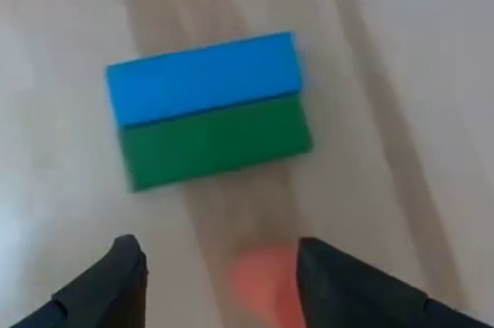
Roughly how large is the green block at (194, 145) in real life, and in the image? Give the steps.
True size: about 7.1 cm
Endpoints: (126, 161), (303, 121)
Apparent size = sqrt((303 - 126)^2 + (161 - 121)^2) = 181 px
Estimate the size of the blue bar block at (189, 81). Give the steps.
True size: about 7.5 cm
Endpoints: (110, 98), (297, 59)
Apparent size = sqrt((297 - 110)^2 + (98 - 59)^2) = 191 px
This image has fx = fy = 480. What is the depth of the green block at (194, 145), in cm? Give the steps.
Depth = focal length * true size / apparent size = 480 * 7.1 / 181 = 18.8 cm
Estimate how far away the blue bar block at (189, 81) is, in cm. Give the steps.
Depth = focal length * true size / apparent size = 480 * 7.5 / 191 = 18.8 cm
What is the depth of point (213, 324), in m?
0.192
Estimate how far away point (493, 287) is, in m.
0.207
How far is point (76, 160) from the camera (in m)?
0.190
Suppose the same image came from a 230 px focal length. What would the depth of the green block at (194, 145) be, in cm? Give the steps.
Depth = focal length * true size / apparent size = 230 * 7.1 / 181 = 9.0 cm
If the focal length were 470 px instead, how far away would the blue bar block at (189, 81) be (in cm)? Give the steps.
Depth = focal length * true size / apparent size = 470 * 7.5 / 191 = 18.5 cm
